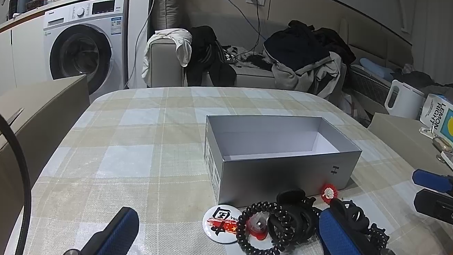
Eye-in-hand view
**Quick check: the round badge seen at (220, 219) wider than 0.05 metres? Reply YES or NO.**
NO.

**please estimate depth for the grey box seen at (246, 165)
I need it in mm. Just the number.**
194

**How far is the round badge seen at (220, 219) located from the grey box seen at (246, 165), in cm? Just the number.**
6.0

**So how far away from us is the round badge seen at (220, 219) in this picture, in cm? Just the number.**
20.0

